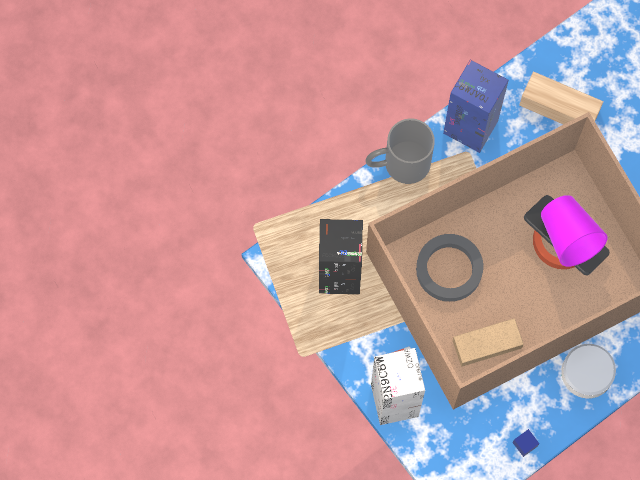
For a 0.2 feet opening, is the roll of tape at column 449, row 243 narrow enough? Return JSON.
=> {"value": false}
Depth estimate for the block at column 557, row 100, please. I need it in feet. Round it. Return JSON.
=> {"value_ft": 11}
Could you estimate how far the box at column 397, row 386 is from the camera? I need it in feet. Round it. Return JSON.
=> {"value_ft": 10}
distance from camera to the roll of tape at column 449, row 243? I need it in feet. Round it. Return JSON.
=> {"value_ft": 11}
